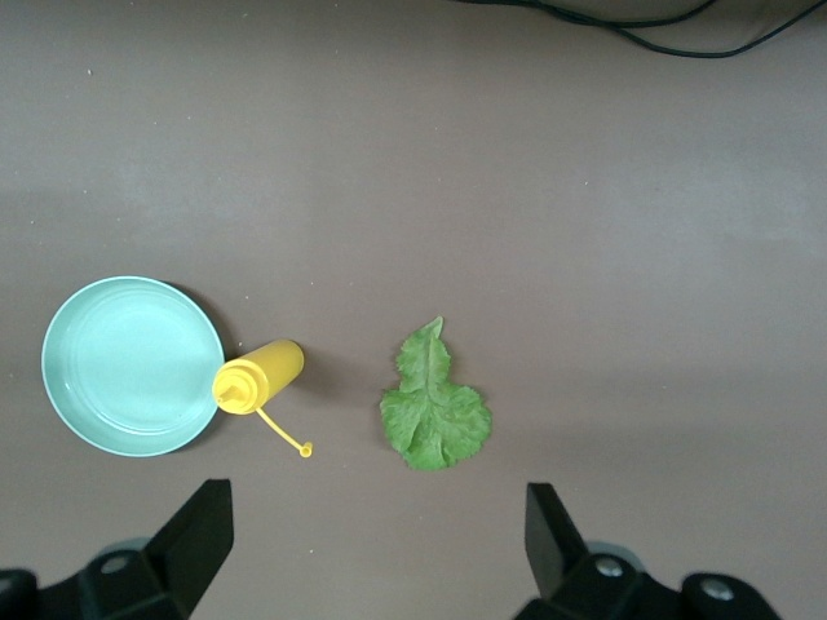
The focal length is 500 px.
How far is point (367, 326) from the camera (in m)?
0.56
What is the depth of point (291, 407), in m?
0.56
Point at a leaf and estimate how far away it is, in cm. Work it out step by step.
Location: (434, 419)
Opposite edges: (400, 350), (457, 460)
Size in pixels = sqrt((457 - 400)^2 + (460 - 350)^2) = 124 px
Real size: about 14.0 cm
Depth = focal length * real size / size in pixels = 500 * 14.0 / 124 = 56.5 cm
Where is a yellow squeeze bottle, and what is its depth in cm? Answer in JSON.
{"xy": [253, 377], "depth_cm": 41.2}
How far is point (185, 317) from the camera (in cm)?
54.5
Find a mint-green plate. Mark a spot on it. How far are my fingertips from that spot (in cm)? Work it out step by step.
Where the fingertips would meet: at (383, 494), depth: about 16.4 cm
Mint-green plate: at (133, 355), depth: about 55.3 cm
Forward = object depth - fingertip depth = 55.3 - 16.4 = 38.9 cm
Right of the fingertips: about -30.4 cm
Down from the fingertips: about -1.1 cm
Total distance = sqrt(forward^2 + right^2 + down^2) = sqrt(38.9^2 + (-30.4)^2 + (-1.1)^2) = 49.4 cm
